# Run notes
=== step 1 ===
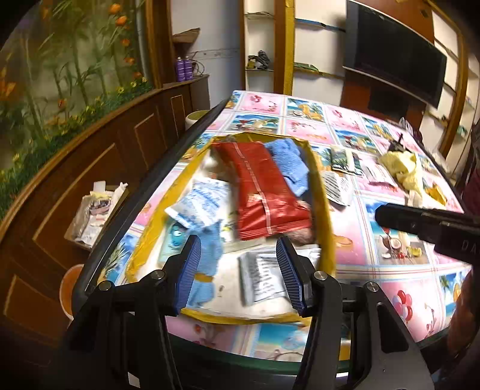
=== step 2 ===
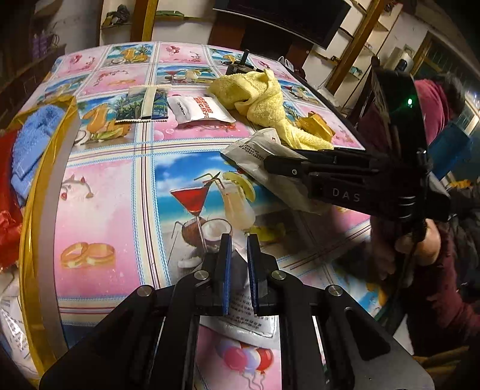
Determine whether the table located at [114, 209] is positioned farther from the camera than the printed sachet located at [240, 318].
yes

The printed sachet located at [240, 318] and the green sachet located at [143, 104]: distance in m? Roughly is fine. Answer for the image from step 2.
0.25 meters

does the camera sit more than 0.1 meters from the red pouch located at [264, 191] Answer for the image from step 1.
yes

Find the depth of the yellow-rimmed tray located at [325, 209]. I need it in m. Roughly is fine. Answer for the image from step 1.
0.18 meters

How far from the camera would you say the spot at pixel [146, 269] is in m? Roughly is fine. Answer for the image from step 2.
0.11 meters

